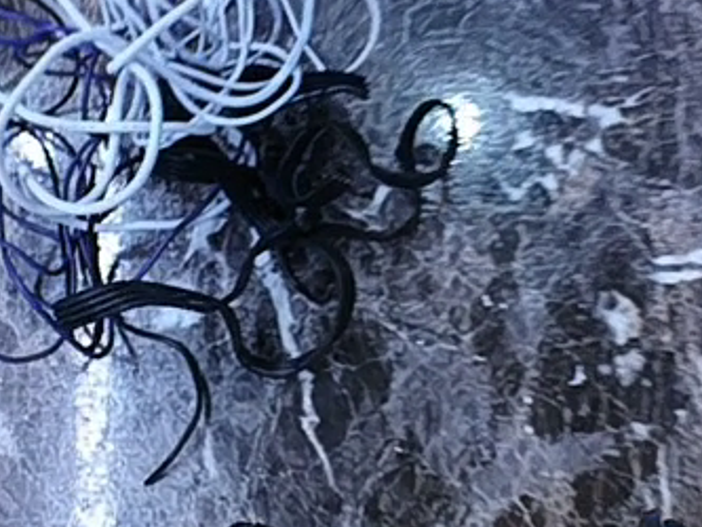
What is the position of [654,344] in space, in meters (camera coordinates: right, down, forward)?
(0.091, 0.026, 0.204)

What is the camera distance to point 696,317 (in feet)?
0.670

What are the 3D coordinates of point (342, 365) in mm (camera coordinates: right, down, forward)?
(-3, 30, 212)

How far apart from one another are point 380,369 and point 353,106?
0.084m

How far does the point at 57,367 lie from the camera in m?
0.219

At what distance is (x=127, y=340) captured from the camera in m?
0.219

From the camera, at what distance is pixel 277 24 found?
239mm

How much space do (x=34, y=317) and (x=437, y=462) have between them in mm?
135

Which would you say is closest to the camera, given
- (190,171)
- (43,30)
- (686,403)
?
(686,403)

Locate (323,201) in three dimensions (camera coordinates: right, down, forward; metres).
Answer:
(-0.008, -0.019, 0.223)

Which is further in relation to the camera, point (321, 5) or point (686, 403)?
point (321, 5)

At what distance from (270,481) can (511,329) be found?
0.084m

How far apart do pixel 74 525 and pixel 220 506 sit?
0.049 meters

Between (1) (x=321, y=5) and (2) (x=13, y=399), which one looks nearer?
(2) (x=13, y=399)

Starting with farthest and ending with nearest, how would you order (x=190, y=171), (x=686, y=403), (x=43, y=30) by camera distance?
(x=43, y=30) > (x=190, y=171) > (x=686, y=403)

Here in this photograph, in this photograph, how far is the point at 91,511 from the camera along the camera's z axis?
208mm

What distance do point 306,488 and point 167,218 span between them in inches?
3.68

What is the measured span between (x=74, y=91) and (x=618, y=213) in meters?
0.190

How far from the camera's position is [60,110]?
239 mm

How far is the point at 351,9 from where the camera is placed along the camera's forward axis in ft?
0.780

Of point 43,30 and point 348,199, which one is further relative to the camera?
point 43,30

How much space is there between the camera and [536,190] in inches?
8.57

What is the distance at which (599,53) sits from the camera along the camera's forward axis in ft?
0.742
